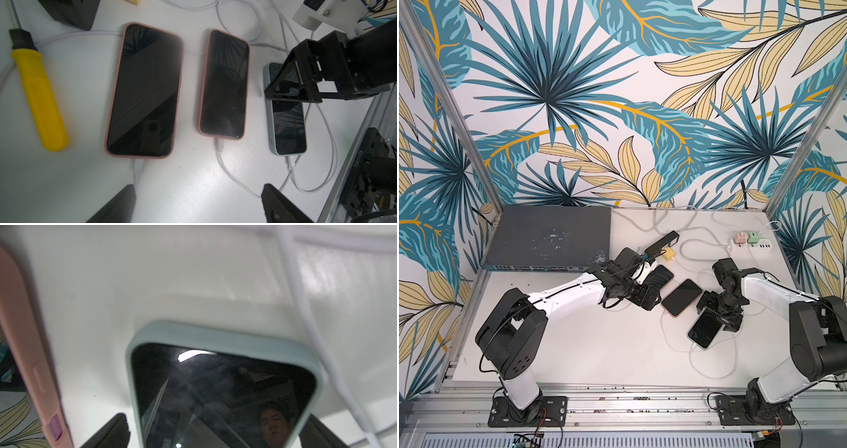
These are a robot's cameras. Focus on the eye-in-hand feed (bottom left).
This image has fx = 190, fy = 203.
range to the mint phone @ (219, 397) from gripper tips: 28 millimetres
